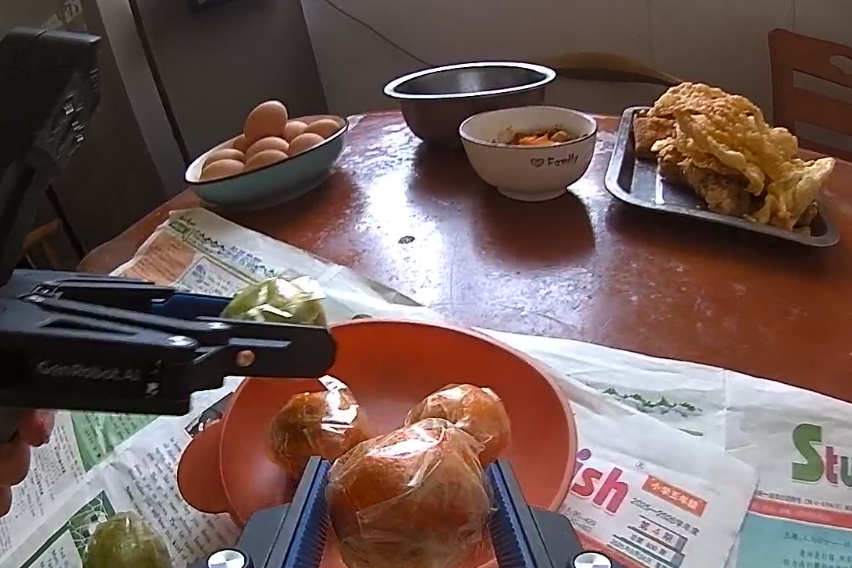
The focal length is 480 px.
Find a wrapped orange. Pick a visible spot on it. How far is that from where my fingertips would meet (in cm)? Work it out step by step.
Where the fingertips would meet: pixel (411, 487), depth ≈ 12.9 cm
Wrapped orange: pixel (410, 516), depth ≈ 9.6 cm
Forward = object depth - fingertip depth = 9.6 - 12.9 = -3.3 cm
Right of the fingertips ≈ -0.1 cm
Down from the fingertips ≈ -0.3 cm
Distance = √(forward² + right² + down²) = √((-3.3)² + (-0.1)² + (-0.3)²) = 3.3 cm
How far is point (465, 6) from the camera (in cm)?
94.6
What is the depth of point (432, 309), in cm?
29.3
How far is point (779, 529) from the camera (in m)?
0.148
